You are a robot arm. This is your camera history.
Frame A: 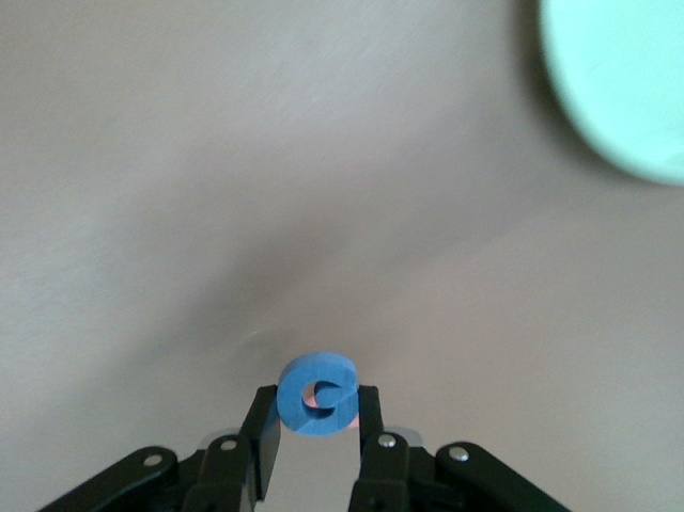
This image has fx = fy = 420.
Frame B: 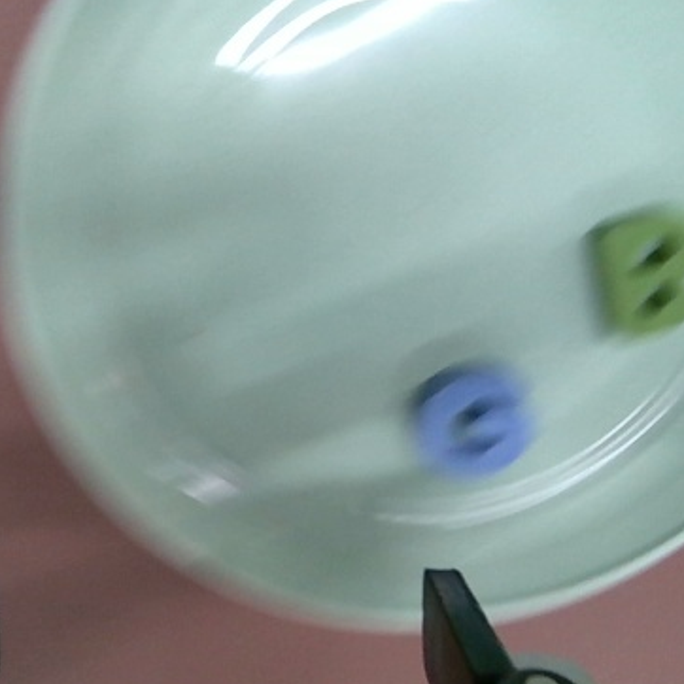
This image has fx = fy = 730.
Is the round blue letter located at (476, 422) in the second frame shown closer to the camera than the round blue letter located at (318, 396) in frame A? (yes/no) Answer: No
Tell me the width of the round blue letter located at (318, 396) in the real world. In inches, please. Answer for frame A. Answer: 1.2
